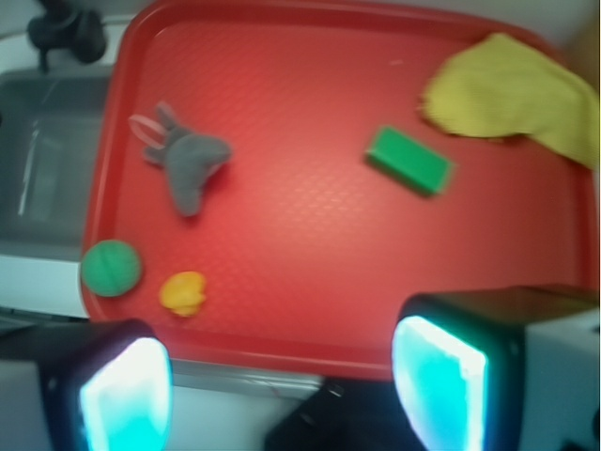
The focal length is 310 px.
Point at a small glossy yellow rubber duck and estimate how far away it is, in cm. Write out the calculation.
Pixel: (182, 291)
Edges: (182, 272), (182, 316)
Size in pixels = 316 - 272 = 44 px
Physical size ~ 3.0 cm
Distance = focal length * physical size / size in pixels = 310 * 3.0 / 44 = 21.1 cm
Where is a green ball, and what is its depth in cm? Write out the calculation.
Pixel: (111, 267)
Edges: (84, 281), (137, 254)
Size in pixels = sqrt((137 - 84)**2 + (281 - 254)**2) = 59 px
Physical size ~ 4.0 cm
Distance = focal length * physical size / size in pixels = 310 * 4.0 / 59 = 21.0 cm
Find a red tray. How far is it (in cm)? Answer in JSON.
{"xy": [312, 246], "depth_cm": 24.0}
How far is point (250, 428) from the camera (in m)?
0.22
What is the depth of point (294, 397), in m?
0.22
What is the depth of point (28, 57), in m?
0.28
